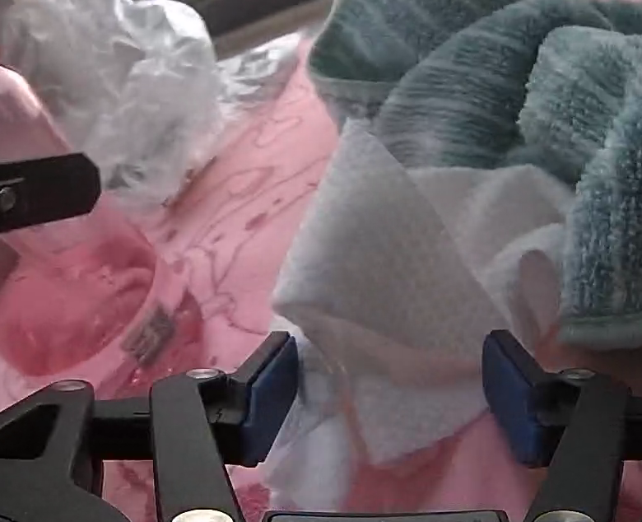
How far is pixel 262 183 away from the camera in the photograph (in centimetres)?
29.3

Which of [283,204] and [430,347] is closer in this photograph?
[430,347]

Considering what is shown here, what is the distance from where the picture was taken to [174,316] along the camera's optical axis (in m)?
0.209

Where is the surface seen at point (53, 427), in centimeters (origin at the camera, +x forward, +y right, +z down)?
(8.8, -4.2, 2.6)

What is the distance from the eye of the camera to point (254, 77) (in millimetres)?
371

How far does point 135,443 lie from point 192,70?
0.288 meters

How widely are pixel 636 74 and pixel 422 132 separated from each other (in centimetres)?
7.8

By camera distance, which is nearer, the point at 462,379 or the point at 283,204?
the point at 462,379

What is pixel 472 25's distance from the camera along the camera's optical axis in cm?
19.6

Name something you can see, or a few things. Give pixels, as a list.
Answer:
- crumpled white paper towel [378, 266]

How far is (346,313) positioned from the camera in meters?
0.146

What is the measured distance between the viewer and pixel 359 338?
14.7 centimetres

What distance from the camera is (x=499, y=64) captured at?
0.187m

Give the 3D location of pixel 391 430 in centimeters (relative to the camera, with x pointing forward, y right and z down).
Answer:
(14.7, 1.7, 4.2)

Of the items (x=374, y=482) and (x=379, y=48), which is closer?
(x=374, y=482)

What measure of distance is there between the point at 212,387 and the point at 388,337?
0.182 ft

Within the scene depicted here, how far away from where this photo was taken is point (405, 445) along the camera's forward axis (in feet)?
0.480

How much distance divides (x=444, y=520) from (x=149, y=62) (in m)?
0.330
